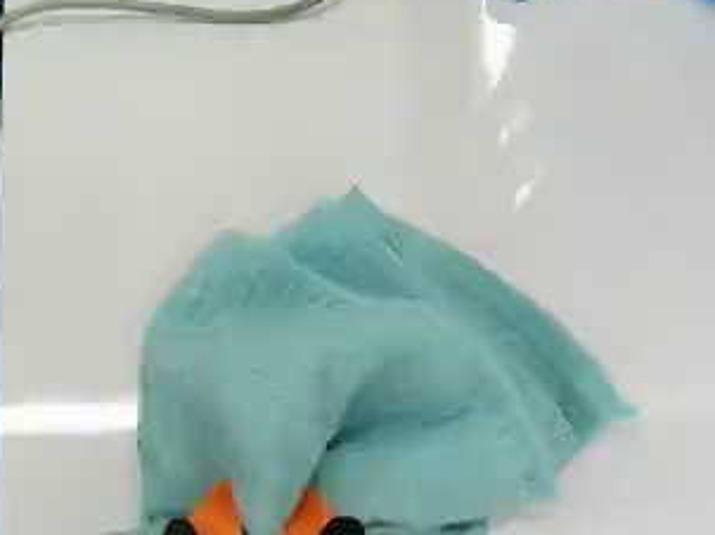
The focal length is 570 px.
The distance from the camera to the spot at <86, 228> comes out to 23 cm.
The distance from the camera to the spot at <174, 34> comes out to 27 cm.
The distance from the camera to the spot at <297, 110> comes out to 27 cm.
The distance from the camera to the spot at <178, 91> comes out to 26 cm.
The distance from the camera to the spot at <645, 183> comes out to 28 cm.
